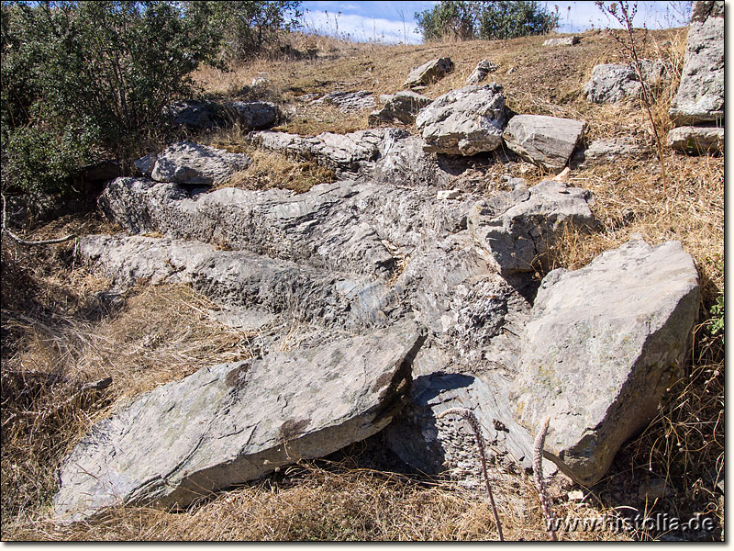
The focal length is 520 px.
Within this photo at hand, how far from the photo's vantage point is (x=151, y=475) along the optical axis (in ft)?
11.4

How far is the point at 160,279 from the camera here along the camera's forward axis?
5742mm

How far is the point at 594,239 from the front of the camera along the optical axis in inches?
146

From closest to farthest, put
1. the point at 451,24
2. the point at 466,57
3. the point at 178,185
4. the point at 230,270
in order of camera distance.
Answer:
the point at 230,270 → the point at 178,185 → the point at 466,57 → the point at 451,24

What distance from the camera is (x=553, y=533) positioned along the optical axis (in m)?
1.82

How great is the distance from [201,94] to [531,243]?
6.43 metres

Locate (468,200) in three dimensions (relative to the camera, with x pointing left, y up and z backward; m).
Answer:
(-0.90, 0.66, -4.58)

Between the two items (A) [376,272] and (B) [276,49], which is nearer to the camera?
(A) [376,272]

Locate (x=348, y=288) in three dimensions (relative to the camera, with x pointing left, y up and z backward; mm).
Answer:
(164, -116, -4492)

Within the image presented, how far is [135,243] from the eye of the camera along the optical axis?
6.31m

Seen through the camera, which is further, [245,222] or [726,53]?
[245,222]

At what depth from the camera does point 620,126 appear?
15.3 feet

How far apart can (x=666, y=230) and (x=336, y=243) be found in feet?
8.98

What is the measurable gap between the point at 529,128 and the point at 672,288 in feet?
7.94

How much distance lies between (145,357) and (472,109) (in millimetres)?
3807

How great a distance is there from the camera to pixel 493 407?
3.28 metres

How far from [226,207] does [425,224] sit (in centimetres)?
236

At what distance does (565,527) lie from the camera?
2.72 meters

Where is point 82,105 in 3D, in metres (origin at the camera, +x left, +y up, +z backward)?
(3.78, 2.26, -6.84)

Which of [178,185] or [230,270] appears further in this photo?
[178,185]

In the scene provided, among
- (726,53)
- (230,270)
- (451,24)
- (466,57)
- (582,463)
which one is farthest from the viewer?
(451,24)

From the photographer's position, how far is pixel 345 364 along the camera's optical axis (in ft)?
12.0

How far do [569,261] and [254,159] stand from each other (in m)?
4.17
